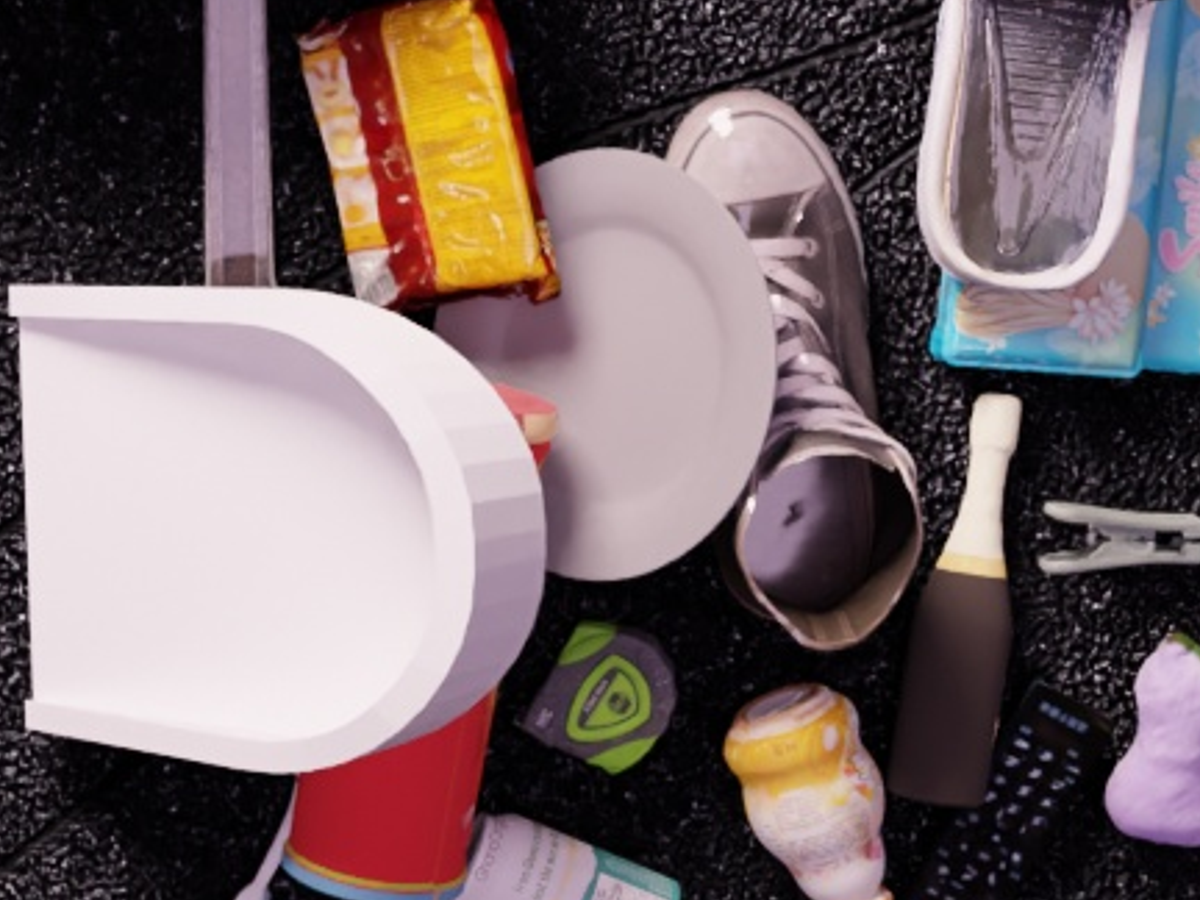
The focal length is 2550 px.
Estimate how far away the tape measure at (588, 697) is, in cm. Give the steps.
Edges: (644, 634), (571, 756)
True span parallel to the image plane ≈ 6.4 cm
Span in pixels = √((644 − 571)² + (756 − 634)²) = 142 px
Distance = focal length × true span ÷ span in pixels = 2550 × 6.4 ÷ 142 = 114.9 cm
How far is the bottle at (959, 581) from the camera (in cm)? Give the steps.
Edges: (1008, 393), (930, 804)
True span parallel to the image plane ≈ 18.9 cm
Span in pixels = √((1008 − 930)² + (804 − 393)²) = 418 px
Distance = focal length × true span ÷ span in pixels = 2550 × 18.9 ÷ 418 = 115.3 cm
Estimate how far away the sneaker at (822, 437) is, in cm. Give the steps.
Edges: (759, 91), (836, 652)
True span parallel to the image plane ≈ 23.9 cm
Span in pixels = √((836 − 759)² + (652 − 91)²) = 566 px
Distance = focal length × true span ÷ span in pixels = 2550 × 23.9 ÷ 566 = 107.7 cm
